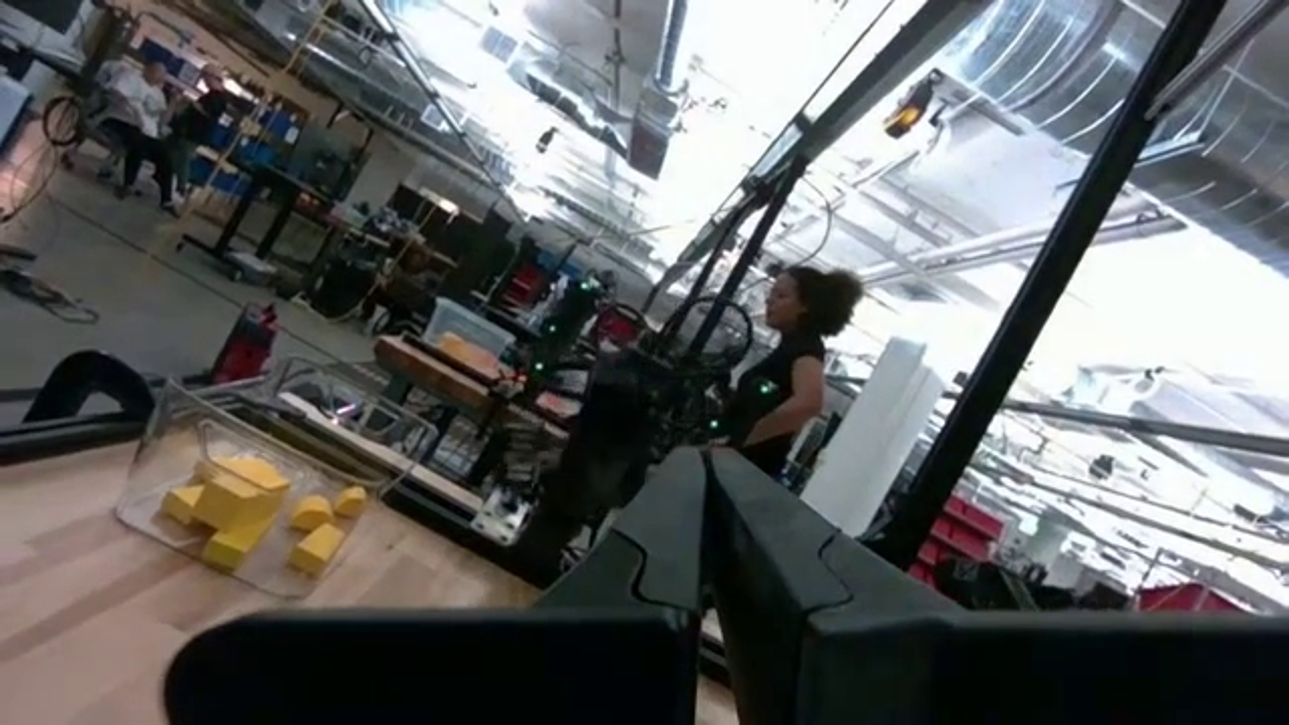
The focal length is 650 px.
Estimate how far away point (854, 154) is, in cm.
398.4
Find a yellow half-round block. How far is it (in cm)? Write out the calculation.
Position in the image: (315, 550)
Endpoints: (301, 570), (331, 525)
Apparent span = sqrt((331 - 301)**2 + (570 - 525)**2) = 54 px
Physical span ~ 4.4 cm
Depth = focal length * physical span / apparent span = 650 * 4.4 / 54 = 53.0 cm
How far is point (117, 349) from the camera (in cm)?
277.3
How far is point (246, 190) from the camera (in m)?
4.70
